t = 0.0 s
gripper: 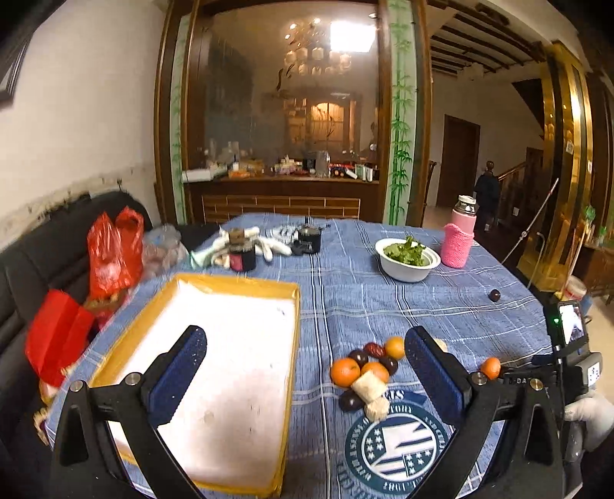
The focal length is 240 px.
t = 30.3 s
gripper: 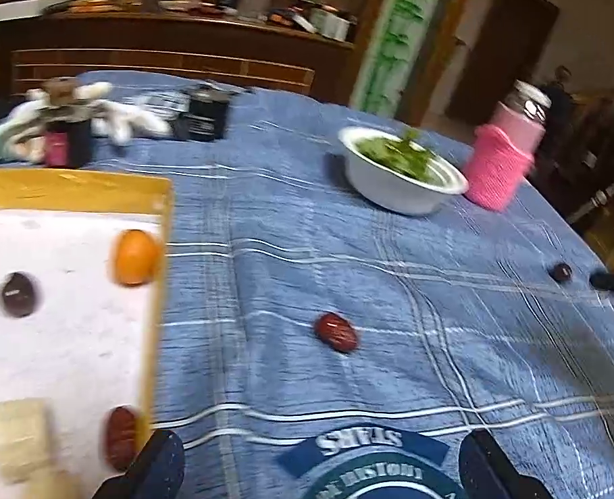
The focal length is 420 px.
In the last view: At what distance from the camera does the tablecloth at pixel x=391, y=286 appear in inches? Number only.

12.9

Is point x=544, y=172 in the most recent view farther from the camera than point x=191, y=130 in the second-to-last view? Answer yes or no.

yes

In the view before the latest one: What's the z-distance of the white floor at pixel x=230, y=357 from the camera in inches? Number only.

11.4

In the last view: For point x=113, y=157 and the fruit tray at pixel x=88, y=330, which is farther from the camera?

point x=113, y=157

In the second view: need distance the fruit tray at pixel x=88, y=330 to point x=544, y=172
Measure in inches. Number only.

143.7

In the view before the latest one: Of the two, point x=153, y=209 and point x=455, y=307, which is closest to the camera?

point x=455, y=307

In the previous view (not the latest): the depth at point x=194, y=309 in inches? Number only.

14.5

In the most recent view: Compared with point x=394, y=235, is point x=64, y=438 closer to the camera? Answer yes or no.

yes

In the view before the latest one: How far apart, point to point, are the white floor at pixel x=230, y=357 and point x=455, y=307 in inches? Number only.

16.3

